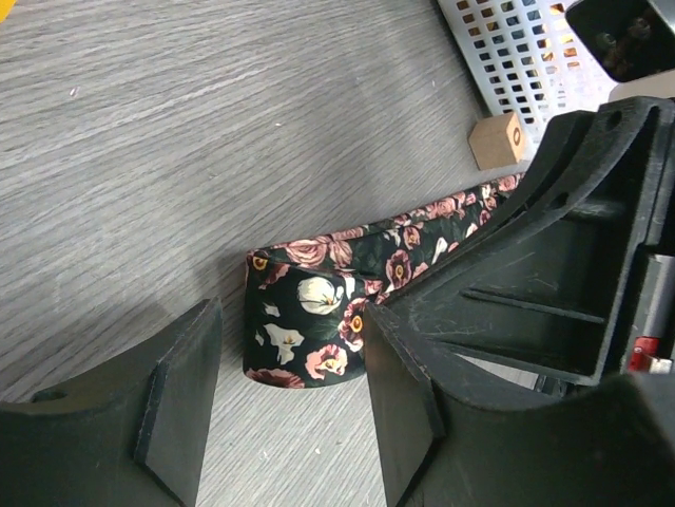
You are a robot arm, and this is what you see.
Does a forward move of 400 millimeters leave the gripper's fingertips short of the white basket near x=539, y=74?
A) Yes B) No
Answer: B
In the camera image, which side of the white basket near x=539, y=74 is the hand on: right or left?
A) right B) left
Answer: B
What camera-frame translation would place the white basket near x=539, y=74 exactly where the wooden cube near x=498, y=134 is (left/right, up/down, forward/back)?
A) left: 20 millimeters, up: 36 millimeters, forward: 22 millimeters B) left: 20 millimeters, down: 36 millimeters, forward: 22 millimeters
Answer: B
